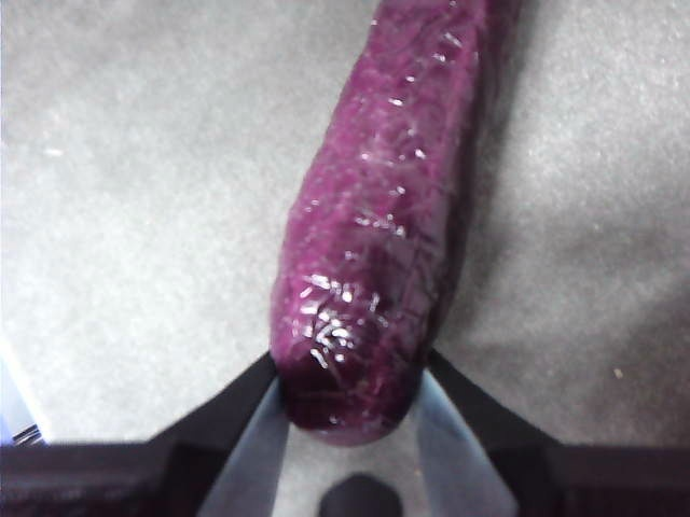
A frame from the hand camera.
Hey, which is nearer the camera, the eggplant at 377,226 or the grey table at 130,194?
[a] the eggplant [b] the grey table
-> [a] the eggplant
what is distance between the grey table at 130,194 and the eggplant at 377,226
[a] 32.2 cm [b] 8.9 cm [c] 16.9 cm
-> [b] 8.9 cm
Let me know whether the spot at 320,389 is farther from the camera than 20 cm.
[a] Yes [b] No
-> [b] No
How far would I have to move to get from the spot at 320,389 to the spot at 68,393 in a straight line?
[a] 6.3 cm [b] 9.3 cm
-> [b] 9.3 cm
